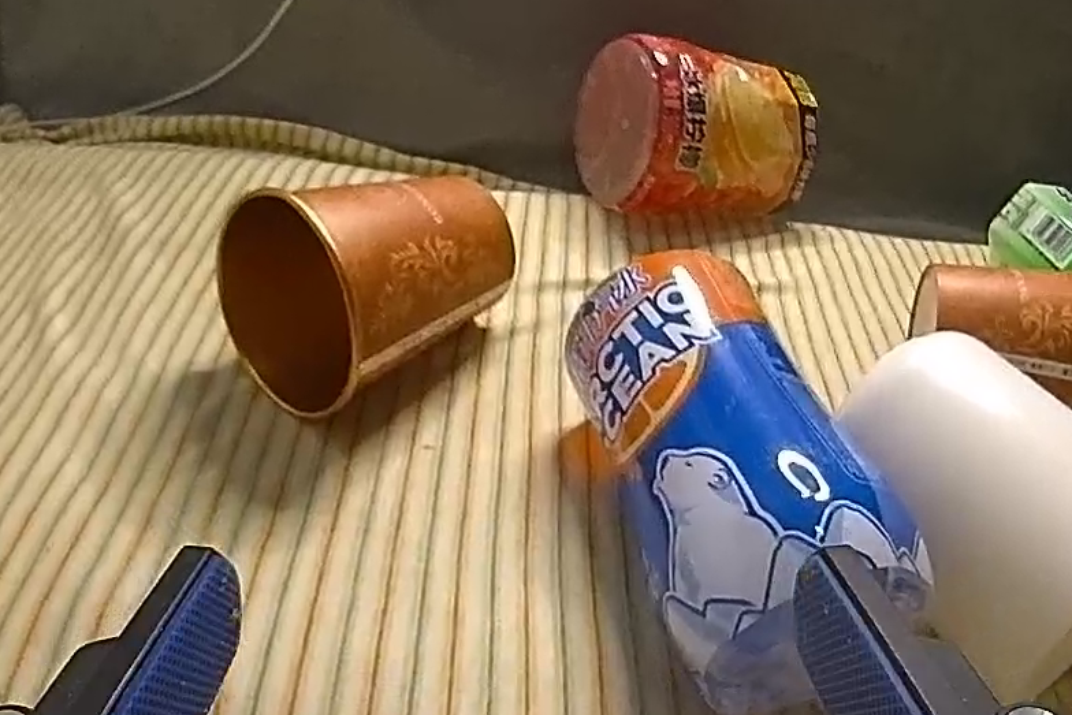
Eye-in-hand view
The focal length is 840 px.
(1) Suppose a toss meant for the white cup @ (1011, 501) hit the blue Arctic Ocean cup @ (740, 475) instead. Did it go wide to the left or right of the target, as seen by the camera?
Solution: left
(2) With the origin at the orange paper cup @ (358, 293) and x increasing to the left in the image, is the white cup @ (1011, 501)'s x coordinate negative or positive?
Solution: negative
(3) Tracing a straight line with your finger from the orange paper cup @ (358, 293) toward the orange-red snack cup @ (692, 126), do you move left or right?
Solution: right
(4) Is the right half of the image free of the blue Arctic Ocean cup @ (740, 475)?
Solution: no
